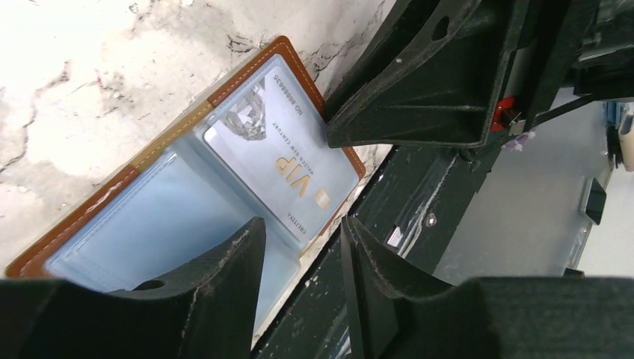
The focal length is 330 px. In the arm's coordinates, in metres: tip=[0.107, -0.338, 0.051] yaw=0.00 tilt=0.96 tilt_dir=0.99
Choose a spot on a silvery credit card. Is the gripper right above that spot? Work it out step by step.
Silvery credit card: at (265, 136)
Spot straight below the gripper: (271, 213)
Gap right in the picture ≈ -0.004 m
Gap up in the picture ≈ 0.041 m
Picture right, in the arm's axes = (cos(yaw), sin(yaw)) = (cos(0.00), sin(0.00)) = (1.000, 0.000)
Picture up, in the arm's axes = (-sin(yaw), cos(yaw)) = (0.000, 1.000)
Move = gap right × picture right + gap up × picture up = -0.004 × (1.000, 0.000) + 0.041 × (0.000, 1.000) = (-0.004, 0.041) m
Goal = tip + move = (0.107, -0.338) + (-0.004, 0.041) = (0.103, -0.297) m
Distance to move = √((-0.004)² + 0.041²) = 0.041 m
Lined up (within 0.02 m)? 0.041 ≥ 0.02, so no
